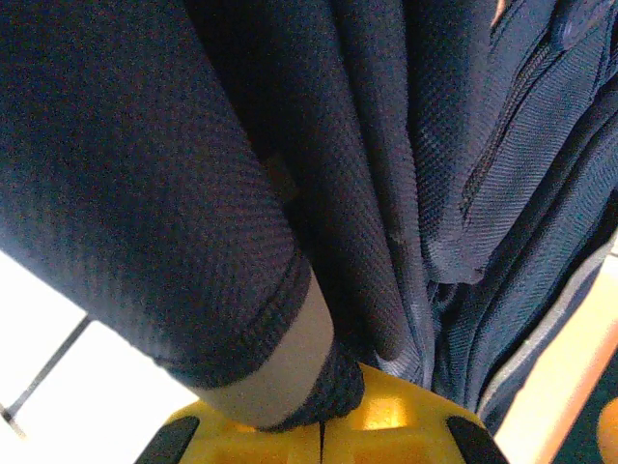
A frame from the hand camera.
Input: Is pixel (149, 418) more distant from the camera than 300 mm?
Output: Nope
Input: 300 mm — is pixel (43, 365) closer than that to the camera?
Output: Yep
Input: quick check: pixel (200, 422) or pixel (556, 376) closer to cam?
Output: Pixel (200, 422)
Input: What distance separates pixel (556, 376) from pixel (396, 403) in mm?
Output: 761 mm
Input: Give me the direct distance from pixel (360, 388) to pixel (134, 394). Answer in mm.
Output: 108 mm
